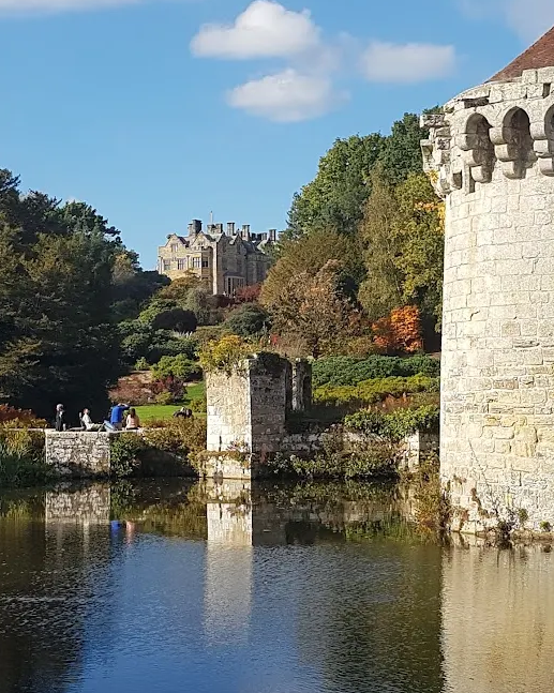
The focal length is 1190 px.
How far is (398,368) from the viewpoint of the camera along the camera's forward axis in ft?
121

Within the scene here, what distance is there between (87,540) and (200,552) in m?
2.13

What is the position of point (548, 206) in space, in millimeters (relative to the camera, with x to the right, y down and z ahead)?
(3468, -1800, 15016)

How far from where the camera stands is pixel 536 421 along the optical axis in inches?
591

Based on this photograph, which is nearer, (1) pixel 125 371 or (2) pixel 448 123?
(2) pixel 448 123

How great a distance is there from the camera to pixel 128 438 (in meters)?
28.2

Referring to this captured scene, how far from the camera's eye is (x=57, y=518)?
20.3 m

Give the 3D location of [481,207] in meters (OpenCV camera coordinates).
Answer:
(2.73, -1.86, 15.74)

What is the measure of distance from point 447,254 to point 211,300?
45.2m

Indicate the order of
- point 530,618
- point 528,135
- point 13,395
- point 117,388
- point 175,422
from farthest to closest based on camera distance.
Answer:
point 117,388, point 13,395, point 175,422, point 528,135, point 530,618

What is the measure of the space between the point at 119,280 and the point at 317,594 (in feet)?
196

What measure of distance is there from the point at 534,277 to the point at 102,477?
15.4m

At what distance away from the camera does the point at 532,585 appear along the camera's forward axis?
12236 mm

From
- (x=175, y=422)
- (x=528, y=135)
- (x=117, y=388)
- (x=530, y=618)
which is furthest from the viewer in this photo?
(x=117, y=388)

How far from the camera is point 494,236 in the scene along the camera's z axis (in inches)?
610

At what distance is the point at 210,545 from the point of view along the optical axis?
16.7 m

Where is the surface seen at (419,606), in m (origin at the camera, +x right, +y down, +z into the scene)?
(1.39, 2.54, 11.51)

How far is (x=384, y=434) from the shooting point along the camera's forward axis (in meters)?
27.1

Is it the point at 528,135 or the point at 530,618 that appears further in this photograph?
the point at 528,135

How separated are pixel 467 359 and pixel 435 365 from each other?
2162cm

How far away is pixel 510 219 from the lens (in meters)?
15.3

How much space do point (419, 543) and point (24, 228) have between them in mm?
33063

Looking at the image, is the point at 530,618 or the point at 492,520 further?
the point at 492,520
